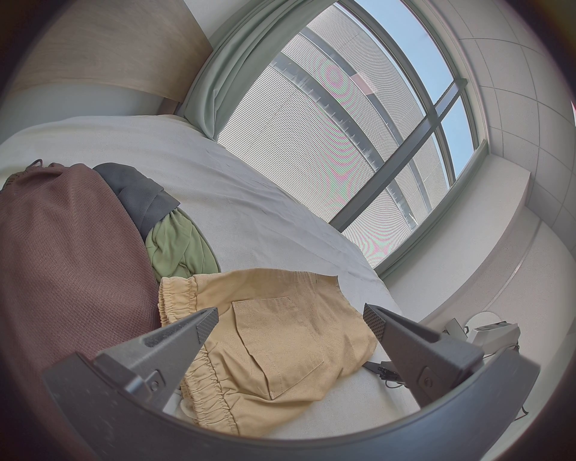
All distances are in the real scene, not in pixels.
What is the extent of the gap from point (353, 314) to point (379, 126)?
145.9 cm

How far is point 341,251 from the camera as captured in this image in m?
0.92

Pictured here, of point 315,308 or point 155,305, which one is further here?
point 315,308

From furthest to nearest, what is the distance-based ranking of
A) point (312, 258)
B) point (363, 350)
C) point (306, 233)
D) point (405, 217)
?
point (405, 217)
point (306, 233)
point (312, 258)
point (363, 350)

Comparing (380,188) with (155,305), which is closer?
(155,305)

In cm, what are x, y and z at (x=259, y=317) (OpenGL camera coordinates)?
(-3.9, -11.7, -19.3)

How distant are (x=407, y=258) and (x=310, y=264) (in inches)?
75.64

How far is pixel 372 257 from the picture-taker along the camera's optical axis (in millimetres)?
1783

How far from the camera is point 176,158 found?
14.25 inches

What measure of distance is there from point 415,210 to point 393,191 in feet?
1.68

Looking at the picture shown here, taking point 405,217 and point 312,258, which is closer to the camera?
point 312,258

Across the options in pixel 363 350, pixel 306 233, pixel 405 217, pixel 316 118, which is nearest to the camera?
pixel 363 350

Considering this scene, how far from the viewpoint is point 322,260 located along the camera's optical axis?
0.58 metres

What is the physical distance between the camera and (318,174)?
4.065ft

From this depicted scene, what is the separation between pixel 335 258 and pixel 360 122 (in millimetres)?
1127

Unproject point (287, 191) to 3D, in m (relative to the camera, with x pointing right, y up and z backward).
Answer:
(-0.002, 0.327, -1.268)

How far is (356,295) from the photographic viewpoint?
0.56 metres

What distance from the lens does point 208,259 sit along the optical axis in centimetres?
20.3

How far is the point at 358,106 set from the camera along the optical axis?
95.7 centimetres

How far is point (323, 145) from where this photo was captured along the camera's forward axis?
3.617 feet

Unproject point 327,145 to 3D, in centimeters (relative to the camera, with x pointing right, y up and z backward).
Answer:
(30.9, 67.6, -111.0)

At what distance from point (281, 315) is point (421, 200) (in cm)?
205.2

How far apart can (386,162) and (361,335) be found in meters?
1.53
